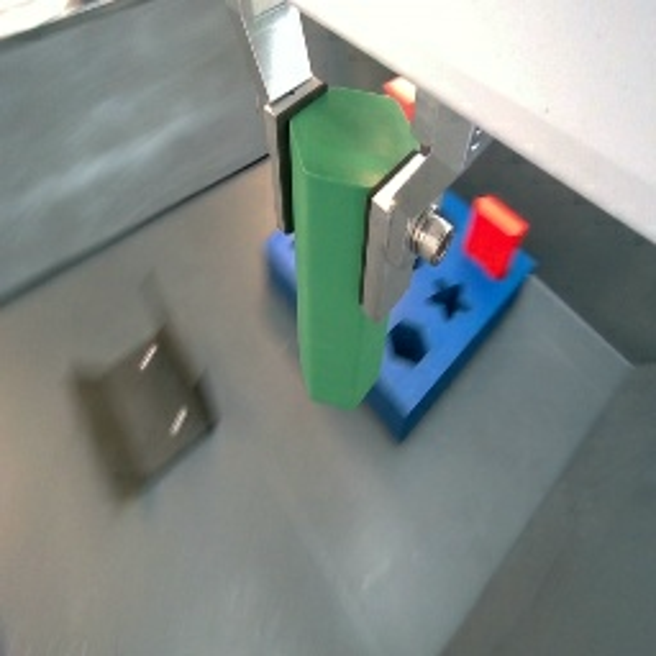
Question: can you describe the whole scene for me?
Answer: a metal gripper is holding a green hexagonal block upright over a grey surface with raised grey walls. behind the block is a blue base with shaped holes, including a star and a hexagon, and a red piece sticking up from it. a dark, blurry u-shaped object sits off to the left.

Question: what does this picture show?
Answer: a robot gripper holding a green hexagonal block near a blue shape-sorting base in a grey bin-like area.

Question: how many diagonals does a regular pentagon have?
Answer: a regular pentagon has five diagonals.

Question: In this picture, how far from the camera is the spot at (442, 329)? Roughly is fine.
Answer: The camera sees the spot at (442, 329) at a depth of 421 millimeters.

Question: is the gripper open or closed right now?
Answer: closed around an object

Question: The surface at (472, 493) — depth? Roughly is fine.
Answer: The camera is separated from the surface at (472, 493) by 392 millimeters.

